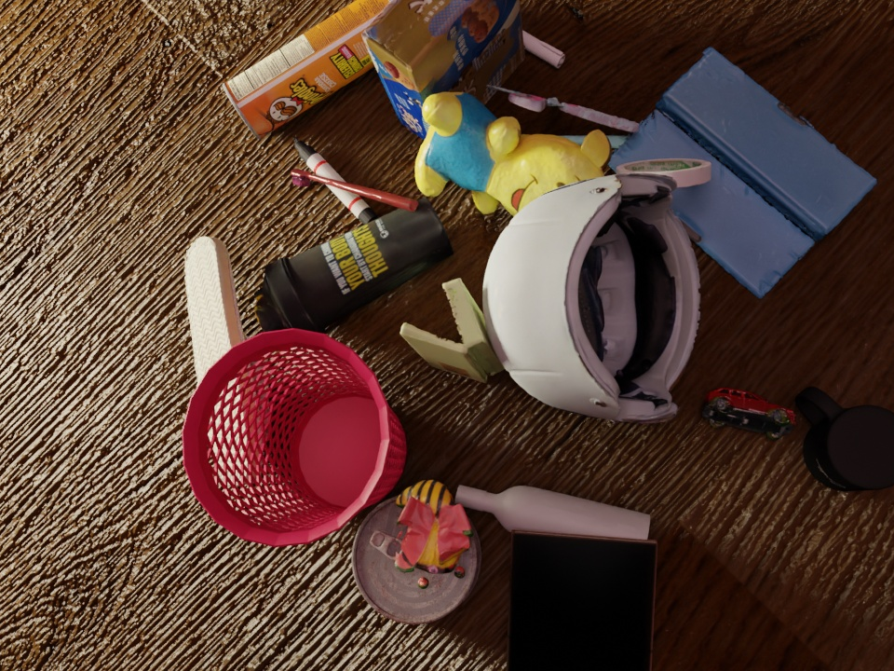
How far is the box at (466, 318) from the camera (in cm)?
85.5
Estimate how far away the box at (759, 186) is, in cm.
91.5
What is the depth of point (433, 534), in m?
0.83
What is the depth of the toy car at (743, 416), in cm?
87.1
